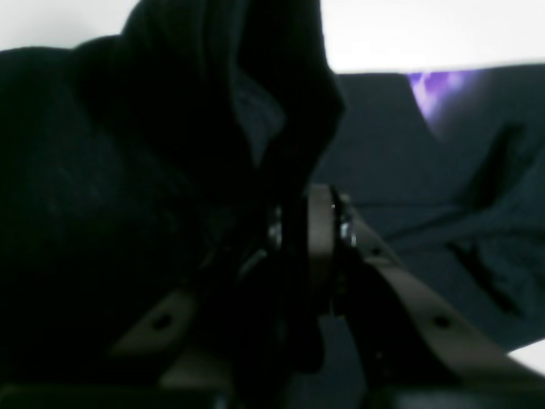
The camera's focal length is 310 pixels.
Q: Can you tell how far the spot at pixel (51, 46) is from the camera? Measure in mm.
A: around 145 millimetres
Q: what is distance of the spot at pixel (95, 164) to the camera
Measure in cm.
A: around 14.3 centimetres
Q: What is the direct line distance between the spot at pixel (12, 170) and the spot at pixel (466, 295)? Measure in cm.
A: around 23.5 centimetres
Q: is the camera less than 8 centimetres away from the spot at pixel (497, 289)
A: nope
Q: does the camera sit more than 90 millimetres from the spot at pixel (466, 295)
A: yep
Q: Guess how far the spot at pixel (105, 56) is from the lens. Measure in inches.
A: around 5.4 inches
